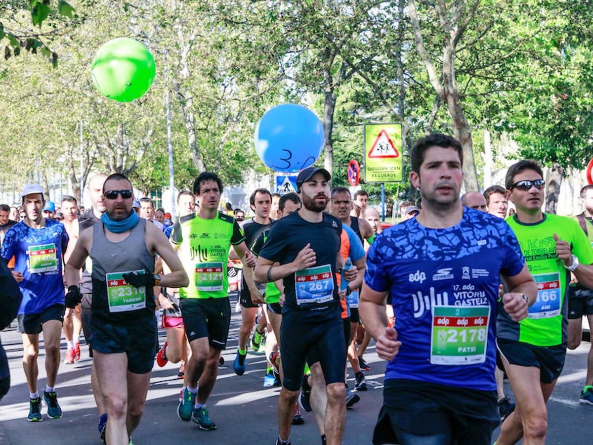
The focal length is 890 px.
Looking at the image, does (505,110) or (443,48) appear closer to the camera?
(443,48)

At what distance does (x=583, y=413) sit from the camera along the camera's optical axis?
7970 mm

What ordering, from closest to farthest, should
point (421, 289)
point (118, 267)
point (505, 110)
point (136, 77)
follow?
1. point (421, 289)
2. point (118, 267)
3. point (136, 77)
4. point (505, 110)

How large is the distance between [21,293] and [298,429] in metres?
4.77

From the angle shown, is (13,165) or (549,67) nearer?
(549,67)

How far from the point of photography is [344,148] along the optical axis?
62230 mm

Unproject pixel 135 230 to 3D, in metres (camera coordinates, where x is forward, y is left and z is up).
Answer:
(6.32, 1.15, -0.05)

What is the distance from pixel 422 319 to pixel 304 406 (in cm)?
450

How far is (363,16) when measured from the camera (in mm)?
21131

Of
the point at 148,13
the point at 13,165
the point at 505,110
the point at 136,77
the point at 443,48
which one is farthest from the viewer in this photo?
the point at 13,165

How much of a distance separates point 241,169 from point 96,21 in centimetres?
3733

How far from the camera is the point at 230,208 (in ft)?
87.7

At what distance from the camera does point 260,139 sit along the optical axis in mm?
13014

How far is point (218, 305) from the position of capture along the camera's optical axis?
8.09 meters

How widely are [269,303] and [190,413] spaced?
147 centimetres

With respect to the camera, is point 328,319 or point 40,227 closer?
point 328,319

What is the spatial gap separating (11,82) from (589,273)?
37651mm

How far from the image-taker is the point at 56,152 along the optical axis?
47114 millimetres

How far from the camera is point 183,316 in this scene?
8004 millimetres

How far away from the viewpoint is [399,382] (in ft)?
12.7

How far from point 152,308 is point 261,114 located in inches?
919

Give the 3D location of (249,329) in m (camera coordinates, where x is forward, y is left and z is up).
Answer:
(10.85, 0.57, -1.30)

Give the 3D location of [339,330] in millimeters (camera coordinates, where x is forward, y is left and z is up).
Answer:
(6466, -312, -784)
